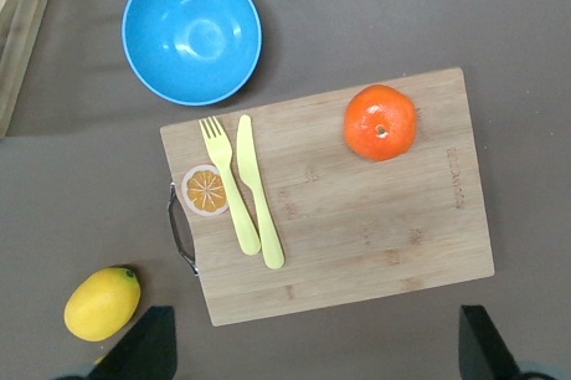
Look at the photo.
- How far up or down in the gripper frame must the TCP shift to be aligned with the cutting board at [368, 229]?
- Down: 0.074 m
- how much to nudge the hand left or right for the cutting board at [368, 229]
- Right: 0.031 m
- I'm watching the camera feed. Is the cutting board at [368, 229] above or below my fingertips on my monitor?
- Above
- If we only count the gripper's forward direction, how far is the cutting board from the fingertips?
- Approx. 0.362 m
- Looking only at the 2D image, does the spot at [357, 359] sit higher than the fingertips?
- No
